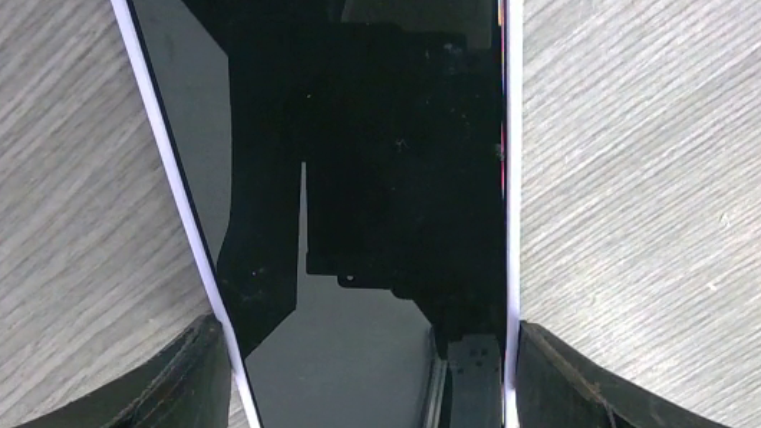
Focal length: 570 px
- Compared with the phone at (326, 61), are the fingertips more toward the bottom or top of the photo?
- Bottom
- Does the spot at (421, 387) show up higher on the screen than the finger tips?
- Nope
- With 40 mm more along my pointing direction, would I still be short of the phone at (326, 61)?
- Nope
